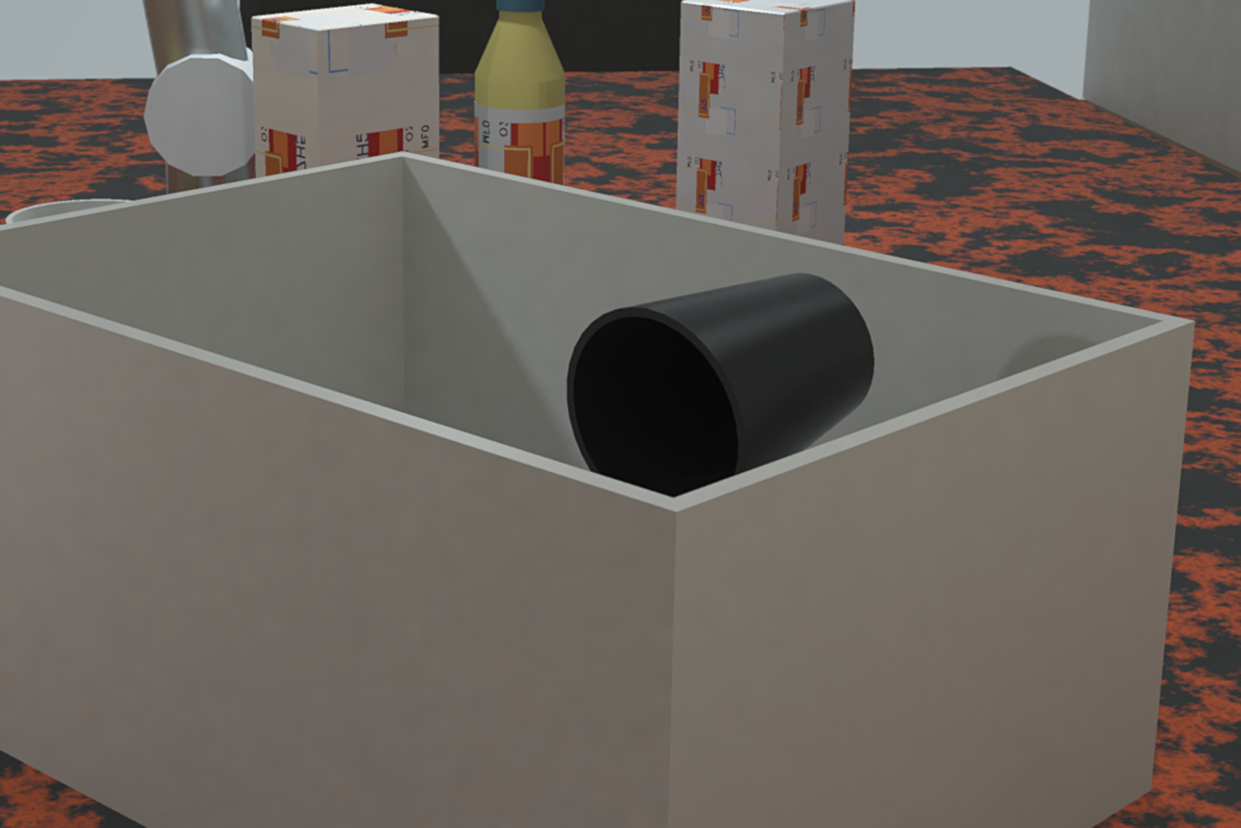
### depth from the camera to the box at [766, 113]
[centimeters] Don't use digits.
One hundred thirty-three centimetres

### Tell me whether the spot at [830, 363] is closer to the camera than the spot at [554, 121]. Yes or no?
Yes

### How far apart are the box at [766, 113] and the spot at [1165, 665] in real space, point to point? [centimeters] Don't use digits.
Forty-nine centimetres

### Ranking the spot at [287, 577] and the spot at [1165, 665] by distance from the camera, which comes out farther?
The spot at [1165, 665]

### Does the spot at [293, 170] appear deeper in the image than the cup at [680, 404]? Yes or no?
Yes

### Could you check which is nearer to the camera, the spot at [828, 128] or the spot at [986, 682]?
The spot at [986, 682]

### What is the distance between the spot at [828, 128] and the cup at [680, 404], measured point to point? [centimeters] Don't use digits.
Sixty-one centimetres

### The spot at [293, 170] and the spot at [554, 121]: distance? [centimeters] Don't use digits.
Eighteen centimetres

